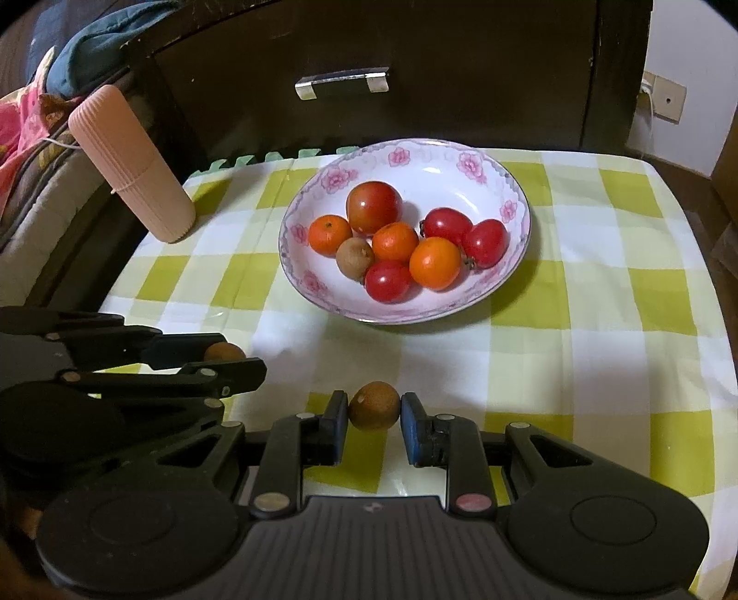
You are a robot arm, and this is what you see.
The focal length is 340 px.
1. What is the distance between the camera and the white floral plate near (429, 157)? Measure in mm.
about 271 millimeters
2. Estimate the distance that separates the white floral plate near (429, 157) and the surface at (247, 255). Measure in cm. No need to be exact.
about 18 centimeters
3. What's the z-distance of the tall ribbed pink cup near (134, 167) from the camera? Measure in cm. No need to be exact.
about 23 centimeters
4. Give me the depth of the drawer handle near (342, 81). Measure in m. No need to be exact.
about 0.25 meters
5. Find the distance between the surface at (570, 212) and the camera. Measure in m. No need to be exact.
about 0.24 meters
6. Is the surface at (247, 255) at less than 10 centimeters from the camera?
no
